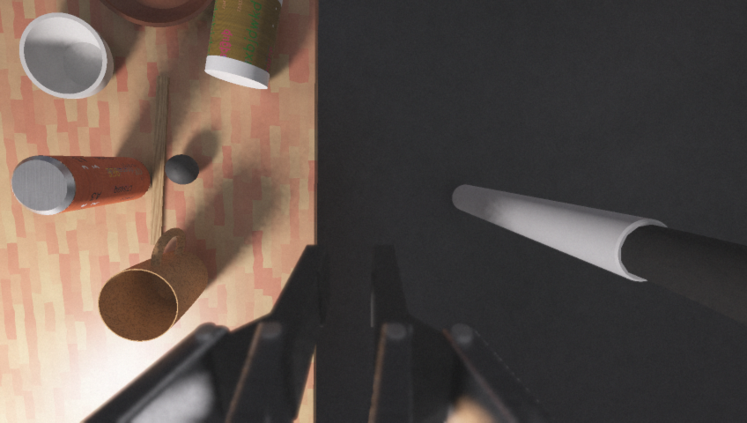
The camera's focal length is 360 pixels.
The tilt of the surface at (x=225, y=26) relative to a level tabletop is 17°.
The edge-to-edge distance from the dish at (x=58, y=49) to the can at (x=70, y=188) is 6.8 cm.
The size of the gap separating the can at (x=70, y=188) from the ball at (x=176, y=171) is 2.8 cm.
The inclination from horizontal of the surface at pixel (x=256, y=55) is 45°.
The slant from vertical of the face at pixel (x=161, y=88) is 90°.
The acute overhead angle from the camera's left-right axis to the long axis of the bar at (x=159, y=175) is 83°.
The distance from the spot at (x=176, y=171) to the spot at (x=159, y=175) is 4.8 cm.
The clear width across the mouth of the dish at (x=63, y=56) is 8.0 cm.
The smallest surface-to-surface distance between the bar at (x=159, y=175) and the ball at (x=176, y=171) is 1.3 cm.
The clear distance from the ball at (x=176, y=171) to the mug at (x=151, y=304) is 5.3 cm.
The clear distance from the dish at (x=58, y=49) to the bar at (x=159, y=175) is 4.3 cm.
